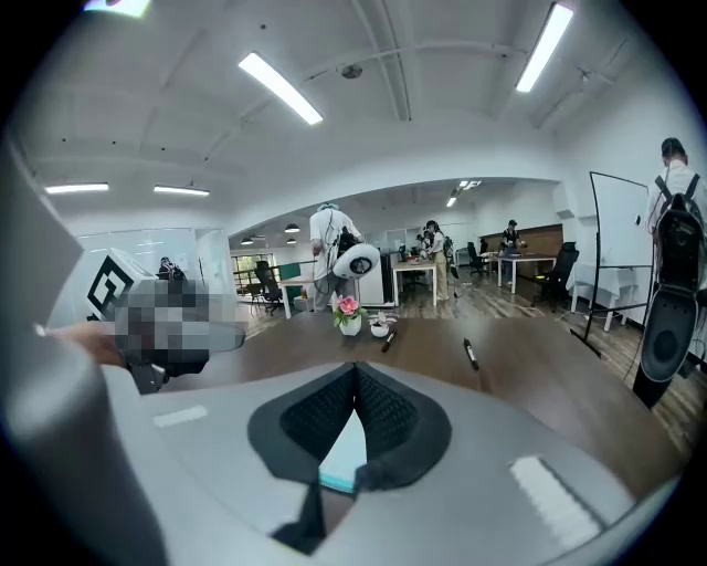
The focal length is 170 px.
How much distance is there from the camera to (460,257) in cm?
459.0

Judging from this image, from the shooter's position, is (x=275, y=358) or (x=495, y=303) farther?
(x=495, y=303)

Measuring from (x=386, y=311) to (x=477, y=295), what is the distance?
1884mm

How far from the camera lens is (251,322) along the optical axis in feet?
9.282

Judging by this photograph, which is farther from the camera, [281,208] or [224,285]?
[224,285]

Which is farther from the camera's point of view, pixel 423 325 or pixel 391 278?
pixel 391 278

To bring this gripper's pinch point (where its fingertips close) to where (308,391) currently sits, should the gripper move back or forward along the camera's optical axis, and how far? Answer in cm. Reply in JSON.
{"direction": "back", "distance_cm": 4.1}

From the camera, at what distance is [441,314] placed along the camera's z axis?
2298 mm

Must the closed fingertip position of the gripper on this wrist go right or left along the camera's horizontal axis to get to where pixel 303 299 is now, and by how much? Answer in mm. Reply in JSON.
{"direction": "left", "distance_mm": 1055}

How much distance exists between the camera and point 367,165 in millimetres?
2563

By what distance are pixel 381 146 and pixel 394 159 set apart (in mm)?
354

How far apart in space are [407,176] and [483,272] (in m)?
3.926

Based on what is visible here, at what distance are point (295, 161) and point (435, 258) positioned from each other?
339.9 centimetres

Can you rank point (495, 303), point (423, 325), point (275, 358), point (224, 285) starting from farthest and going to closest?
point (224, 285) → point (495, 303) → point (423, 325) → point (275, 358)

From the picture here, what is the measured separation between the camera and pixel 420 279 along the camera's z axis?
408.8cm

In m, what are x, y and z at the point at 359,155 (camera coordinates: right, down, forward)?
(0.051, -2.228, 2.552)

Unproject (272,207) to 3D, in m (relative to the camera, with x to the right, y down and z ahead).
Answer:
(-1.943, -1.696, 3.424)

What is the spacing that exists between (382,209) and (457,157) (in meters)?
3.030

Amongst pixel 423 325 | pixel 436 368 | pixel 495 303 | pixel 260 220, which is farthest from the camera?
pixel 260 220

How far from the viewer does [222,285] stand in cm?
424.9

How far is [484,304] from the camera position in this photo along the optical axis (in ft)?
7.808

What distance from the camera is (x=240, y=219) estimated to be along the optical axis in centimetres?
385.9

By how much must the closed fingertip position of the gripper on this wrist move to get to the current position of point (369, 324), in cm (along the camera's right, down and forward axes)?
(6.0, 12.9, 57.5)

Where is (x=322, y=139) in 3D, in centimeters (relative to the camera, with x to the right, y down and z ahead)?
(-67.3, -273.8, 263.6)

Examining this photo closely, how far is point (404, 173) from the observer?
7.834 ft

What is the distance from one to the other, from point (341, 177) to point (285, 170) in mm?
1392

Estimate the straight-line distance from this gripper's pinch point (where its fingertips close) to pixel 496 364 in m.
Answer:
0.446
